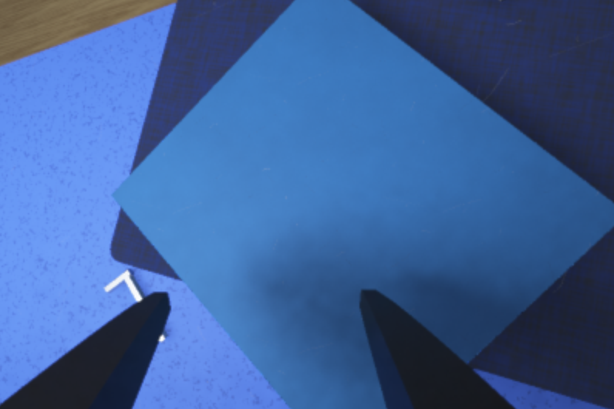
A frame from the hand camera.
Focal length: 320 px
With respect to the fingers, the box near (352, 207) is located on the right.
The hex key lies roughly 15 centimetres from the fingertips.
Laterally, point (252, 252) lies away from the gripper tips by 1 centimetre left.
Depth-wise, along the approach, the box lies in front of the fingers by 5 centimetres.
The forward offset of point (252, 252) from the gripper's fingertips along the approach axis is 5 centimetres.
